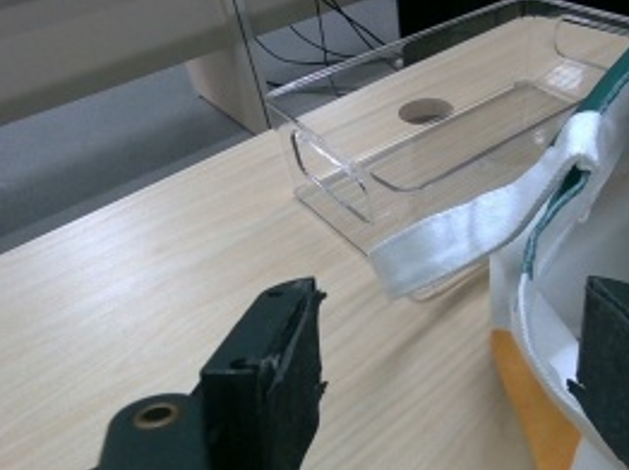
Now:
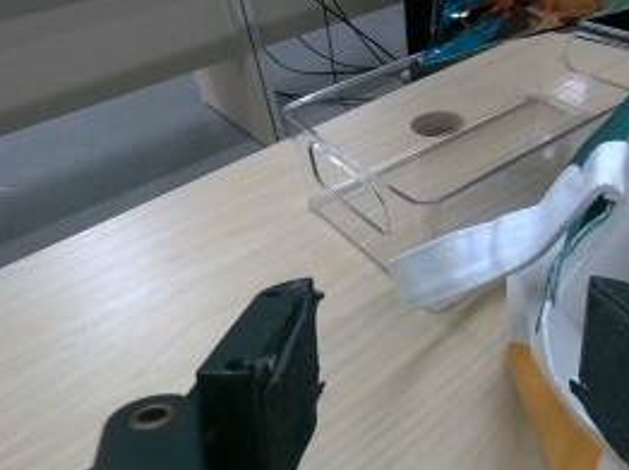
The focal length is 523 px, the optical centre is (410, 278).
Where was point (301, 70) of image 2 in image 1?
[293, 60]
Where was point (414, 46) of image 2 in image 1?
[405, 34]
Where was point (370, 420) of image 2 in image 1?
[355, 411]
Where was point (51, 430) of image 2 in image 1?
[33, 425]
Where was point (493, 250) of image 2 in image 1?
[470, 231]
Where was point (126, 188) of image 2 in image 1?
[118, 181]
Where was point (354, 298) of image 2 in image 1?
[338, 288]
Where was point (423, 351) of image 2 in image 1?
[409, 340]
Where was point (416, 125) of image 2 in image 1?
[403, 114]
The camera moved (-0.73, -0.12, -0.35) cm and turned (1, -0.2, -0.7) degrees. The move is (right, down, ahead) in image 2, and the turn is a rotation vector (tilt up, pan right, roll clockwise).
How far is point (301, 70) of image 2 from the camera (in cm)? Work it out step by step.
Match in image 1: (293, 60)
Lens distortion: small
Corrected for the turn = (293, 60) rotated by (-1, 0.2, 0.7) degrees = (298, 69)
Parallax in x = 298 − 301 = -3 px, too small to triangulate
Depth by eye ≈ 214.0 cm
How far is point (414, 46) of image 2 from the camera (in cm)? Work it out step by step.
Match in image 1: (405, 34)
Lens distortion: small
Corrected for the turn = (405, 34) rotated by (-1, 0.2, 0.7) degrees = (410, 45)
Parallax in x = 410 − 414 = -4 px, too small to triangulate
Depth by eye ≈ 147.4 cm
